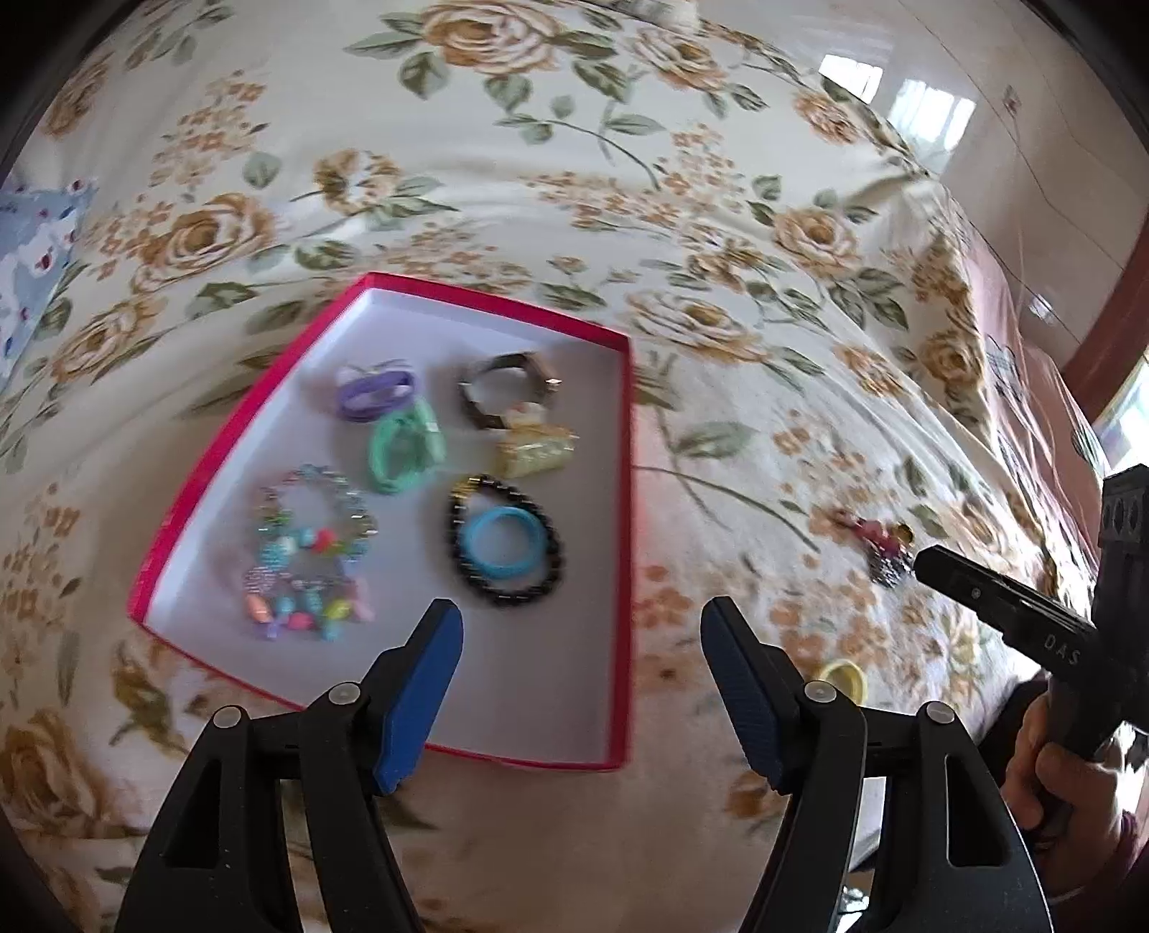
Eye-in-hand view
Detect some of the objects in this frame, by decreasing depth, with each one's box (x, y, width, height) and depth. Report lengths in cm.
purple hair tie: [337, 368, 82, 55], 23.1 cm
black beaded bracelet: [447, 474, 117, 132], 22.1 cm
blue ring band: [460, 506, 86, 74], 21.8 cm
green hair tie: [368, 398, 78, 96], 21.7 cm
yellow hair tie: [815, 659, 52, 47], 19.5 cm
white tray with red rim: [129, 273, 502, 496], 17.7 cm
colorful beaded bracelet: [243, 464, 135, 176], 15.3 cm

